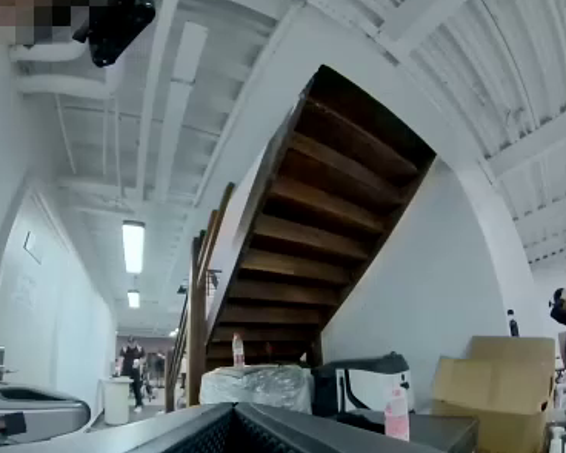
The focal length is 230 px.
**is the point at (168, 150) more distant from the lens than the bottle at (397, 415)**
Yes.

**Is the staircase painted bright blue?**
No, it isn't.

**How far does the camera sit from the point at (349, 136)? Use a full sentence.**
Seen from the camera, the point at (349, 136) lies at a depth of 1.50 metres.

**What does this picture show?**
It shows an indoor space with white walls and a white ceiling, the underside of a dark staircase, and bottles, a box and other items below it.

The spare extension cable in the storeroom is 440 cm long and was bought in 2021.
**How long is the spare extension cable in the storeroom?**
440 cm

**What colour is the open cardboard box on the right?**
The cardboard box is brown.

